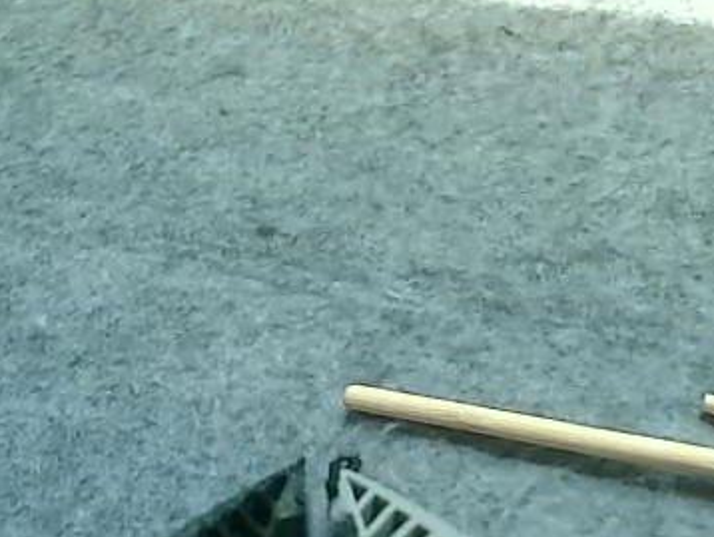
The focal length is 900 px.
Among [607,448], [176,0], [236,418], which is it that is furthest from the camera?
[176,0]

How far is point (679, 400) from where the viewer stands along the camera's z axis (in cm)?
18.9

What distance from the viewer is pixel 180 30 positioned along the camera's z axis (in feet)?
0.94

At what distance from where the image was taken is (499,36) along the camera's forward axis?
263 millimetres

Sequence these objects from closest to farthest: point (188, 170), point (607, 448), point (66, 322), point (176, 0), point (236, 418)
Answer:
point (607, 448) < point (236, 418) < point (66, 322) < point (188, 170) < point (176, 0)

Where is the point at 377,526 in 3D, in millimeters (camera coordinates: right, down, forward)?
(3, 35, 120)

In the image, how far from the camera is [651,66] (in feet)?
0.81

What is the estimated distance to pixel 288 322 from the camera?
21.6cm

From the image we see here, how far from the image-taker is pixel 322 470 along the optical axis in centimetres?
19.2

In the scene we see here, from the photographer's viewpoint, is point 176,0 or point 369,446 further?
point 176,0

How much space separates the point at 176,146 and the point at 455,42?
0.09m

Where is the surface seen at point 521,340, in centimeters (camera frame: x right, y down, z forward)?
(3.7, 1.6, 20.3)

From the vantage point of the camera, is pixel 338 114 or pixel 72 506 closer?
pixel 72 506

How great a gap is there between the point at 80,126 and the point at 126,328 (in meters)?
0.08

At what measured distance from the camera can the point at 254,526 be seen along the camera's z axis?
121 millimetres

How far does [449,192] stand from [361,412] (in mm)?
65

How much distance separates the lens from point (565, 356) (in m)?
0.20

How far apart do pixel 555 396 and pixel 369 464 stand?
0.140ft

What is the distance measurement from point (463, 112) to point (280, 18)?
0.236ft

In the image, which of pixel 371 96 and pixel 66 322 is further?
pixel 371 96

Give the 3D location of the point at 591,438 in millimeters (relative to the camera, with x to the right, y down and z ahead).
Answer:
(47, 34, 181)

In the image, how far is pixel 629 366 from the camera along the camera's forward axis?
0.641 ft

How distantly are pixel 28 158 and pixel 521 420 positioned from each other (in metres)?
0.16
